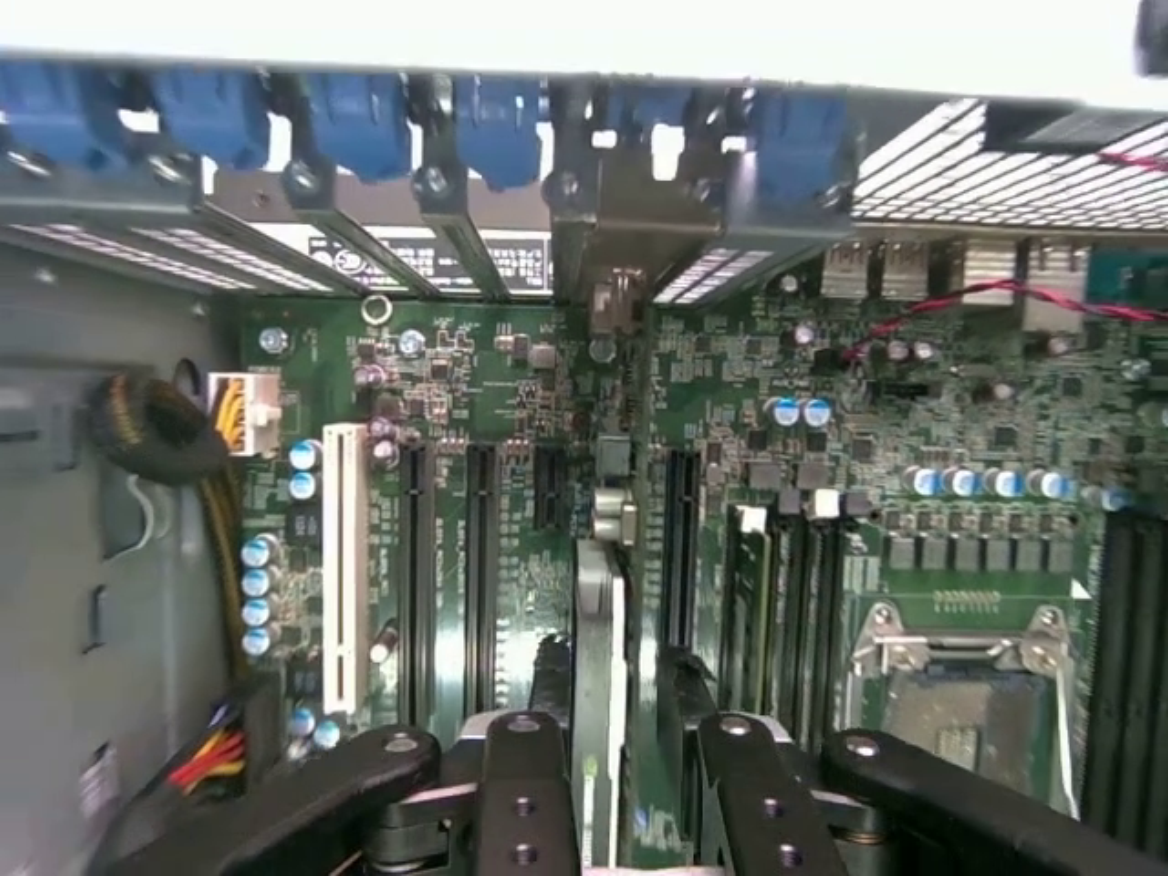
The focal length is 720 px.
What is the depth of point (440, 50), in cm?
6.8
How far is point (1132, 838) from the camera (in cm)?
23.8
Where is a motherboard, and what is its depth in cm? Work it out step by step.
Location: (845, 510)
Edge pixels: (247, 597), (1107, 531)
Size in the image = √((1107 − 247)² + (597 − 531)²) = 863 px
Physical size ≈ 27.4 cm
Depth = focal length × physical size / size in the image = 720 × 27.4 / 863 = 22.9 cm
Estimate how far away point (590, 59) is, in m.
0.069
